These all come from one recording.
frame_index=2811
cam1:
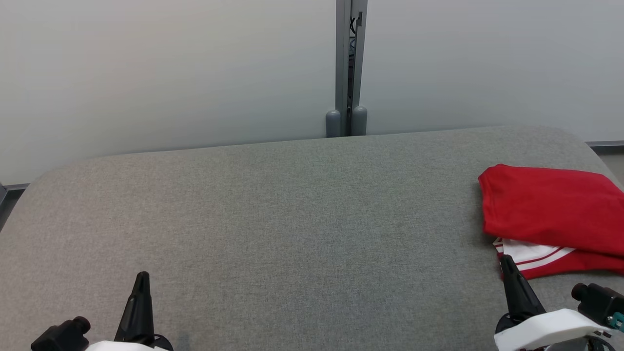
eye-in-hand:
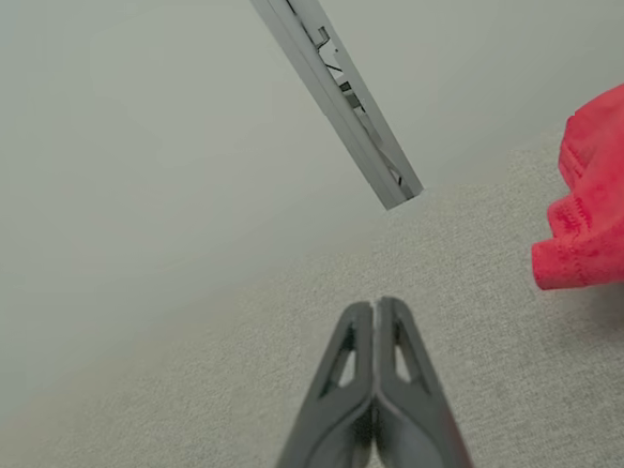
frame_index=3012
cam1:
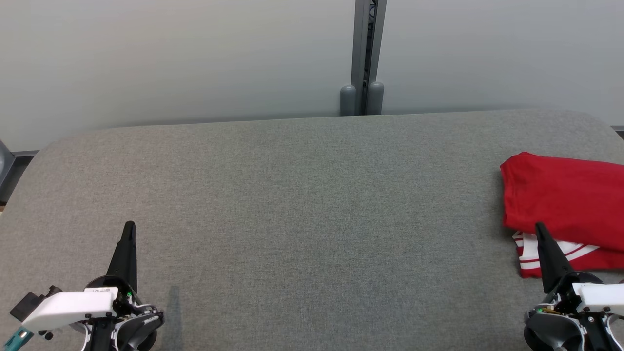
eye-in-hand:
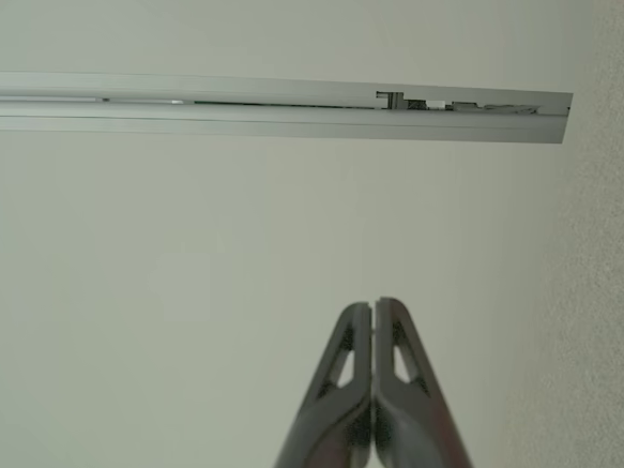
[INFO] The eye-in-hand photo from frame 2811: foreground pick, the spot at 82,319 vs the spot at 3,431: the spot at 3,431
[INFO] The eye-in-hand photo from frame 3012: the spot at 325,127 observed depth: 71 centimeters
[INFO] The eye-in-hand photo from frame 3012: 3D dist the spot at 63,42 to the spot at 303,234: 39 centimeters
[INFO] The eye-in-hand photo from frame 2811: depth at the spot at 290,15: 69 centimeters
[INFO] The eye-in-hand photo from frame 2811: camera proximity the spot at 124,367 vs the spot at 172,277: the spot at 124,367
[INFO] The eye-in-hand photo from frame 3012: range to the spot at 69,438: 102 centimeters
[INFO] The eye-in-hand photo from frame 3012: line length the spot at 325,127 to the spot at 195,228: 25 centimeters
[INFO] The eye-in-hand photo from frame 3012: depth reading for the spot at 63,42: 72 centimeters
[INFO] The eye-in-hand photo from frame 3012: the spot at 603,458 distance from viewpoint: 26 centimeters
